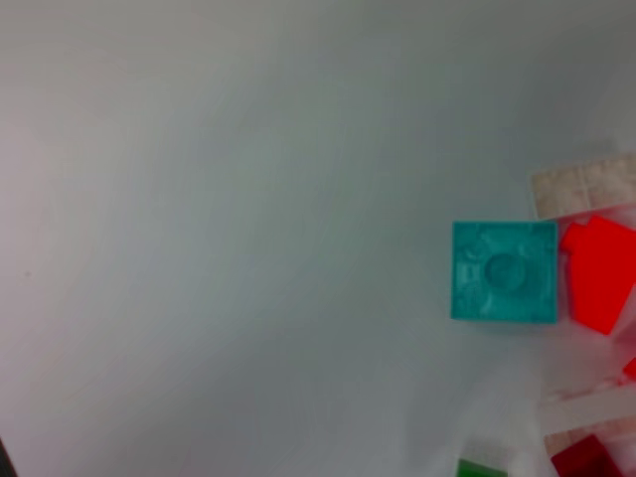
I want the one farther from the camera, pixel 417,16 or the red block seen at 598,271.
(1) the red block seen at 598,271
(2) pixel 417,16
(2) pixel 417,16

